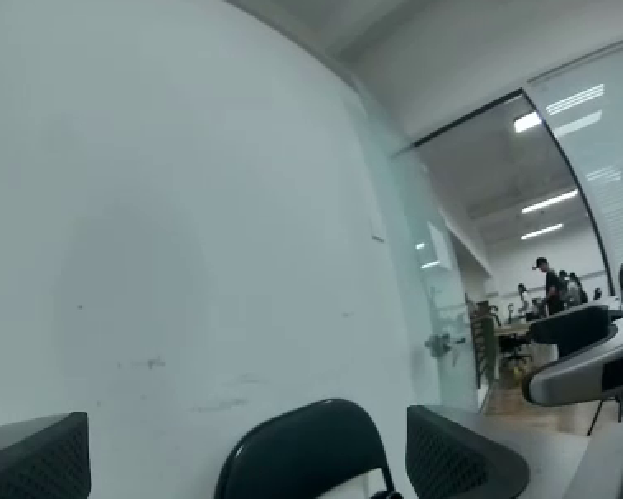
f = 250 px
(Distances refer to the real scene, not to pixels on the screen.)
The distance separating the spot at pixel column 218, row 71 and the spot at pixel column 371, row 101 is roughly 0.964 m.
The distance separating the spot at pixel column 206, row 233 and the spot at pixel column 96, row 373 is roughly 0.297 m.
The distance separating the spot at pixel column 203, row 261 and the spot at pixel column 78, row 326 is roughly 0.228 m.
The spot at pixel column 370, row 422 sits 0.515 m from the camera.
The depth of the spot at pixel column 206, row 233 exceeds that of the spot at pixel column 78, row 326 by 0.208 m.
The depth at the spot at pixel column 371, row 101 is 1.344 m.
